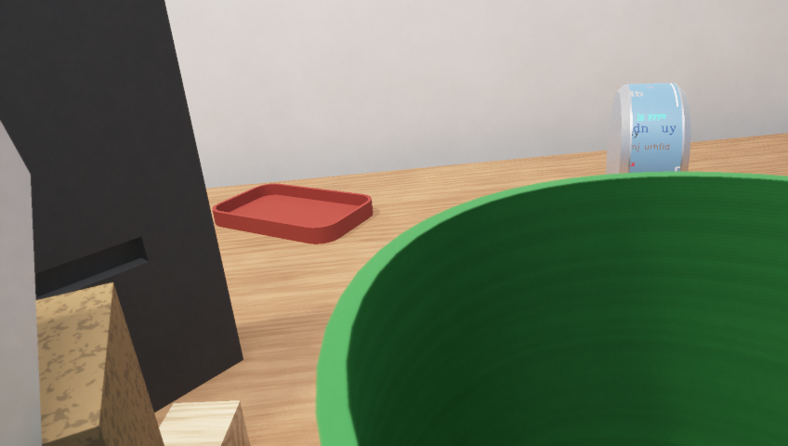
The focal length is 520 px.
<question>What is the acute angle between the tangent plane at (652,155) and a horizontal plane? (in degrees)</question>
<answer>75</answer>
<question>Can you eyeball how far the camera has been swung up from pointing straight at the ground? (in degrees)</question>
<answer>68</answer>
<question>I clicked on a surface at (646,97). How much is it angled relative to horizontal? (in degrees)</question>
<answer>25</answer>
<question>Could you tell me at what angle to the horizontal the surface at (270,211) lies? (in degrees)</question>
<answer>0</answer>
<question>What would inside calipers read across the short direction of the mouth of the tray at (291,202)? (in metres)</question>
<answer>0.06</answer>
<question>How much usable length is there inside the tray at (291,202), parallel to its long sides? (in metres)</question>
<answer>0.10</answer>
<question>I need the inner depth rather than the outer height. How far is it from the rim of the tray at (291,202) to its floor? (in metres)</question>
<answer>0.01</answer>
